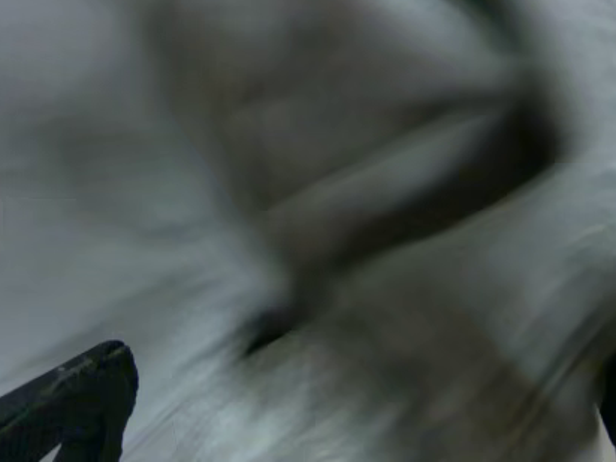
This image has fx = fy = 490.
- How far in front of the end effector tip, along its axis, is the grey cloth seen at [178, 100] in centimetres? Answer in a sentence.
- Looking down the gripper's axis, the fingertips are behind the grey cloth by 16.4cm.
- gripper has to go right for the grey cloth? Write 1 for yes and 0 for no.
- 0
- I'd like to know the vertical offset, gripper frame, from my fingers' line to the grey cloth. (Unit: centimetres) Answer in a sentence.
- In the gripper frame, the vertical correction needed to align with the grey cloth is 0.8cm up.
